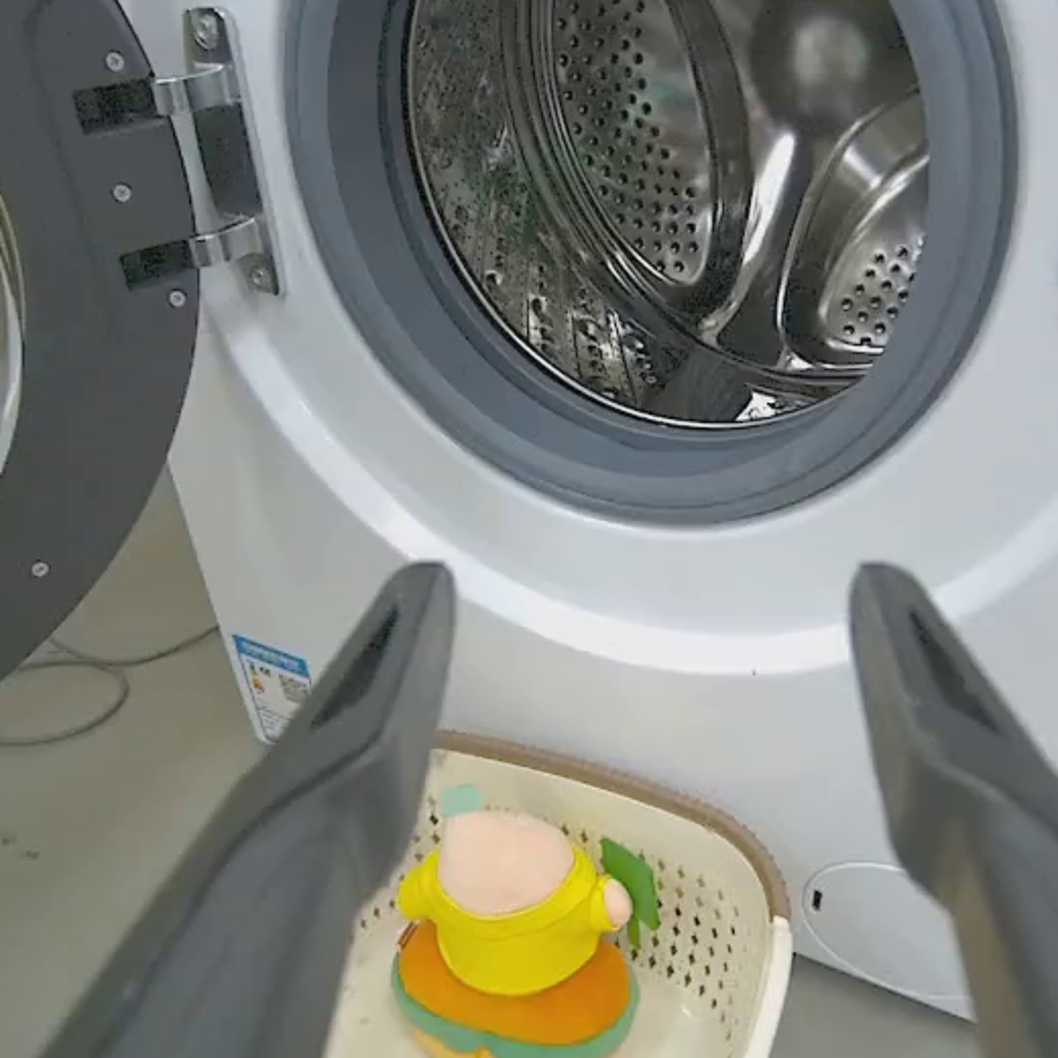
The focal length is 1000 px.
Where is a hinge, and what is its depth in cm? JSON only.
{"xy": [198, 94], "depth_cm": 46.6}
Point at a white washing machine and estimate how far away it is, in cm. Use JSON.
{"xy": [759, 202], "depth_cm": 77.6}
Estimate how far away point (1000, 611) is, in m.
0.429
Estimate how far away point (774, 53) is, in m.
0.722
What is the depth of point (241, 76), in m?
0.471
